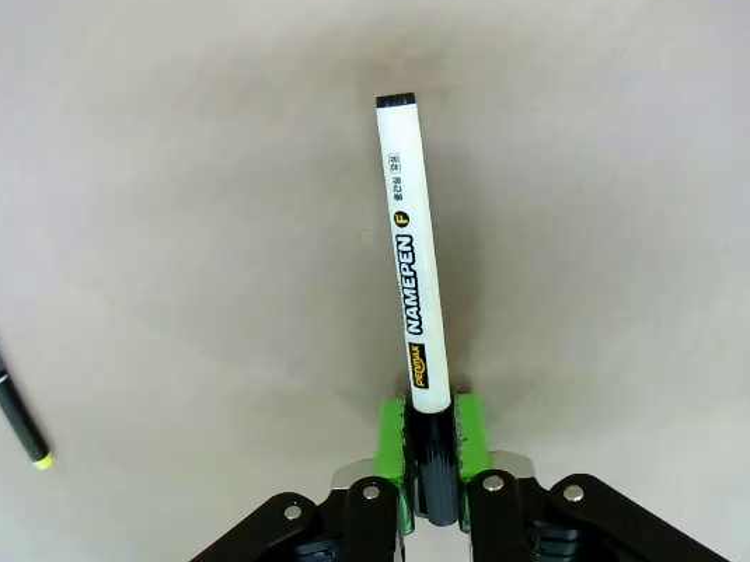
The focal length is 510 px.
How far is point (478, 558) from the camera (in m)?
0.081
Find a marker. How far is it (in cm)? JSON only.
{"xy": [397, 110], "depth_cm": 11.5}
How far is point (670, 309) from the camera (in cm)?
14.1
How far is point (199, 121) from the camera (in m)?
0.131
